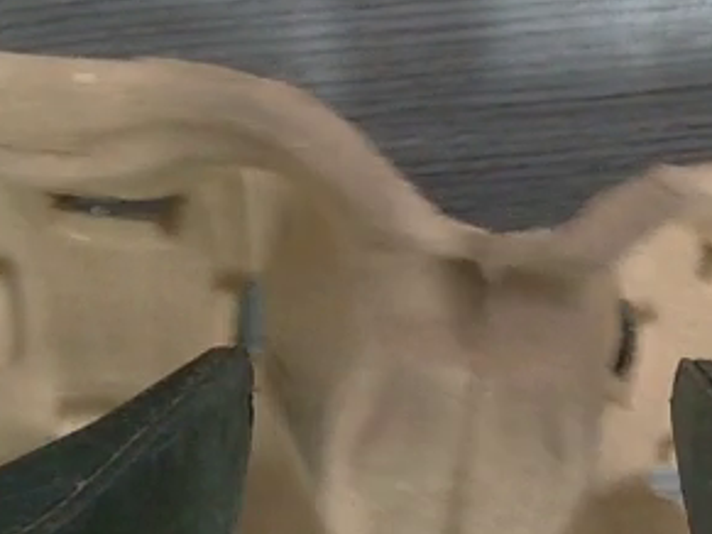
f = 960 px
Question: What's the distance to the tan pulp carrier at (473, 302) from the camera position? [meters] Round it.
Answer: 0.12 m

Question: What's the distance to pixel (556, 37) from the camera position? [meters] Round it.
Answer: 0.15 m

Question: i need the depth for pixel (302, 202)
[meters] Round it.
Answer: 0.13 m

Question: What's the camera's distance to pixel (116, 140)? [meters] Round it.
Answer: 0.12 m

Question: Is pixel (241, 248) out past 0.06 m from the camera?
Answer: Yep

